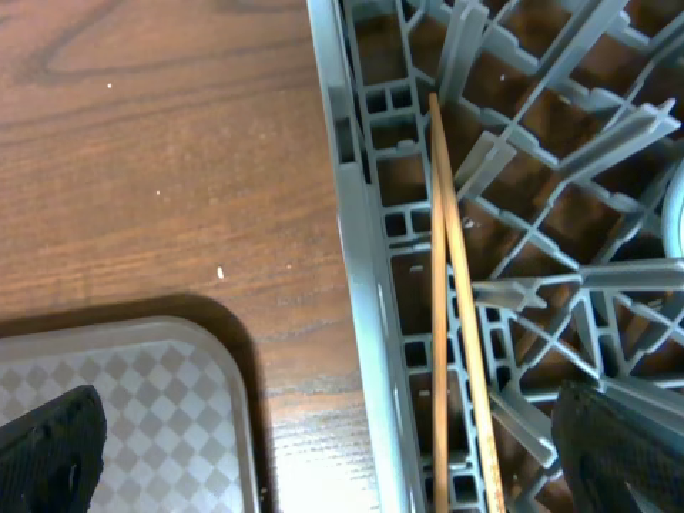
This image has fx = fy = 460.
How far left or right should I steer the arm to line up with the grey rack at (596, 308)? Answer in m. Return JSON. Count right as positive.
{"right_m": 0.137}
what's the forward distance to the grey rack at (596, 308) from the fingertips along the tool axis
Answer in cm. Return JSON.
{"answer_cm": 12.4}
